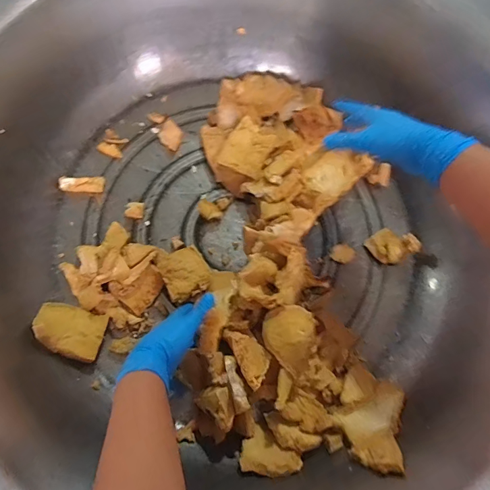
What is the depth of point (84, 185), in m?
0.555
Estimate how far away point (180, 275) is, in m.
0.519
